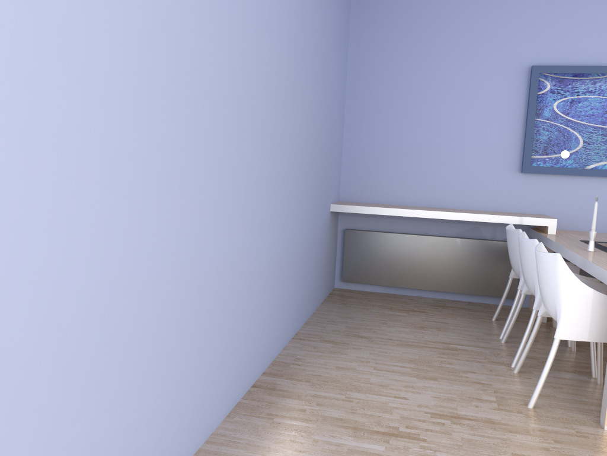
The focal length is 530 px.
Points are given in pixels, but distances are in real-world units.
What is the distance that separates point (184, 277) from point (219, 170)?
476 mm

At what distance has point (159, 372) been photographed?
5.75 feet

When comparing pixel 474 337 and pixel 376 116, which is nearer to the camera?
pixel 474 337

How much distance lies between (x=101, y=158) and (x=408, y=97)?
152 inches

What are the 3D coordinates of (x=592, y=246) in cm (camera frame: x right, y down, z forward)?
(180, 12, 327)

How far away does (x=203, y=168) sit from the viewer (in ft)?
6.44

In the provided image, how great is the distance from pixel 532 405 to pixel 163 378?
1885mm

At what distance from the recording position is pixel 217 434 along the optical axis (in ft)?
7.37

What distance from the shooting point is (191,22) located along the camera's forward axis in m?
1.78

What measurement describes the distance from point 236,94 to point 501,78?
317cm

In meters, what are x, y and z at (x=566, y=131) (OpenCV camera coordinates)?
(2.22, -0.81, 4.43)

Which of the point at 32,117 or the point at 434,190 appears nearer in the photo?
the point at 32,117

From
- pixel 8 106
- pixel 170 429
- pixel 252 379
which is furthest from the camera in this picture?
pixel 252 379

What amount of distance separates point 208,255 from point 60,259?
34.1 inches

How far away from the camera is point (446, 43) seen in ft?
15.3

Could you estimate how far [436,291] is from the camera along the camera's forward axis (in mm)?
4886

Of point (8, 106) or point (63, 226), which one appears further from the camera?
point (63, 226)

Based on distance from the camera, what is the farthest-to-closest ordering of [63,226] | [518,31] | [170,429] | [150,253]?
[518,31] → [170,429] → [150,253] → [63,226]

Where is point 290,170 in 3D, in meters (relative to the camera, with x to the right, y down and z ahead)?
(-0.08, -0.35, 3.19)

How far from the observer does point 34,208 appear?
3.74ft

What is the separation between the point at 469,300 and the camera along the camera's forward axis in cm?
483

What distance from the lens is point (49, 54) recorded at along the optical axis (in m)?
1.15

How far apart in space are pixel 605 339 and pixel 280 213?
5.88ft
